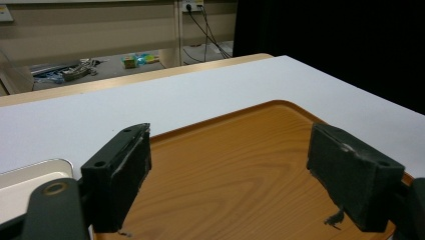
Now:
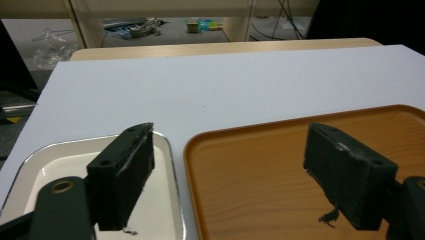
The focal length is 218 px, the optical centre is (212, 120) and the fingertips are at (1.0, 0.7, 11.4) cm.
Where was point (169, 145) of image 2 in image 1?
[71, 167]
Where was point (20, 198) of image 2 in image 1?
out of view
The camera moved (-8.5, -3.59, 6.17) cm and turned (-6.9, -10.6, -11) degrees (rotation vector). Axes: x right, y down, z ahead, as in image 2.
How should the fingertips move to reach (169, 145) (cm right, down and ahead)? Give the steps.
Match in image 1: (71, 167)
Lens distortion: small
Corrected for the turn = (71, 167) rotated by (6.9, 10.6, 11) degrees = (120, 116)
Shift in x = 120 - 169 = -49 px
Pixels from centre = 120 - 212 = -92 px
Depth = (focal length · move right - pixels from centre · move ahead) / shift = (218 · (-8.5) - (-92) · 6.17) / (-49) = (-1853 - (-567.64)) / (-49) = -1285.36 / (-49) = 26.2 cm
Right of the camera = (x - centre x) · depth / focal length = (169 - 212) · 26.2 / 218 = -5.2 cm
Down from the camera = (y - centre y) · depth / focal length = (145 - 120) · 26.2 / 218 = 3.0 cm
Offset = (right, down, depth) - fingertips = (-5.2, 3.0, 26.2) - (1.0, 0.7, 11.4) = (-6.2, 2.3, 14.8) cm
Between the fingers? no
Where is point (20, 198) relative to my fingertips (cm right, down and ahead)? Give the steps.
Match in image 1: out of view, so can't triangulate
Estimated depth ≈ 21.8 cm
Right of the camera ≈ -19.4 cm
Down from the camera ≈ 7.9 cm
Offset = (right, down, depth) - fingertips = (-19.4, 7.9, 21.8) - (1.0, 0.7, 11.4) = (-20.4, 7.2, 10.4) cm
Between the fingers? no
